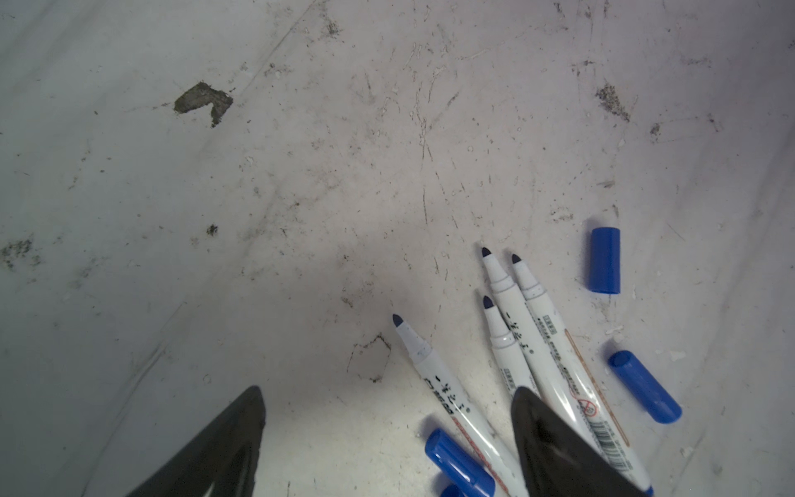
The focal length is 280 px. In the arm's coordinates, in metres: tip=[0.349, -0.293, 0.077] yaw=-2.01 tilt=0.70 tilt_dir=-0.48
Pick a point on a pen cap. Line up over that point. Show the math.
Pen cap: pixel (458, 462)
Spot straight below the gripper: (384, 373)
Error right in the image ≈ 0.037 m
Error up in the image ≈ -0.038 m
Image right, in the arm's axes = (cos(yaw), sin(yaw)) = (cos(-2.01), sin(-2.01)) = (-0.425, -0.905)
Image up, in the arm's axes = (-sin(yaw), cos(yaw)) = (0.905, -0.425)
Move = error right × image right + error up × image up = 0.037 × (-0.425, -0.905) + (-0.038) × (0.905, -0.425) = (-0.050, -0.017) m
New position = tip + move = (0.349, -0.293) + (-0.050, -0.017) = (0.299, -0.310) m
Length of the move = √((-0.050)² + (-0.017)²) = 0.053 m
Lined up before the move (within 0.02 m)? 0.053 ≥ 0.02, so no
